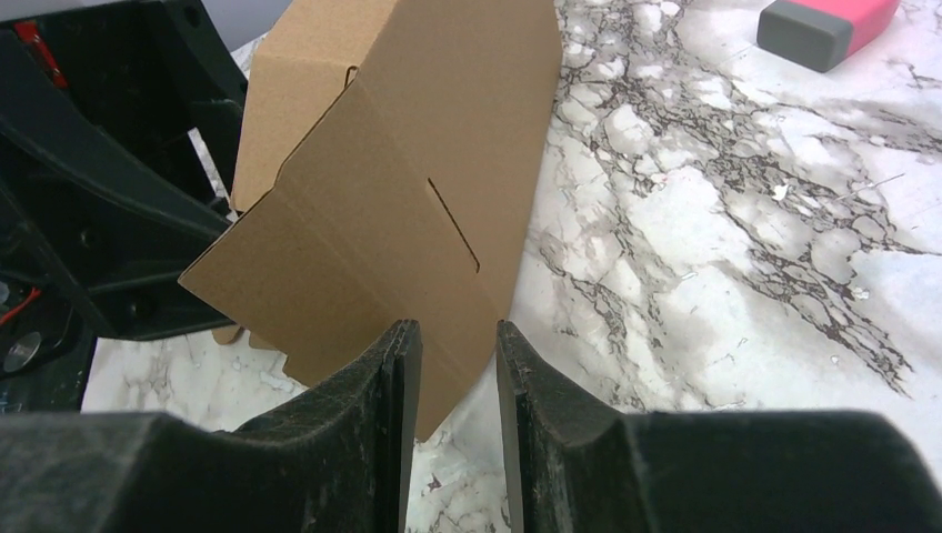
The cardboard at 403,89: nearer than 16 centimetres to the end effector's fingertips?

Yep

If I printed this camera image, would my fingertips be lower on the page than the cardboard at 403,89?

Yep

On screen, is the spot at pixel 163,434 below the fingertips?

Yep

